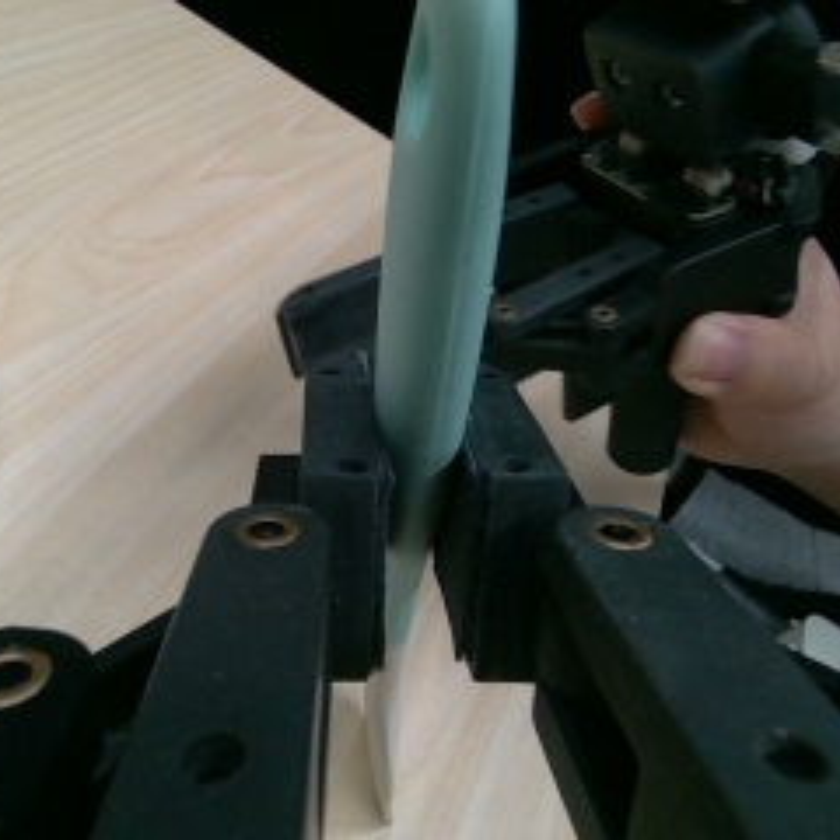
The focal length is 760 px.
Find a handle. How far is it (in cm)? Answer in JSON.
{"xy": [449, 264], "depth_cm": 7.7}
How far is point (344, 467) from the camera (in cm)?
8.5
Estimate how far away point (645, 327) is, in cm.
18.0
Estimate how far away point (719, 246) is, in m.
0.177
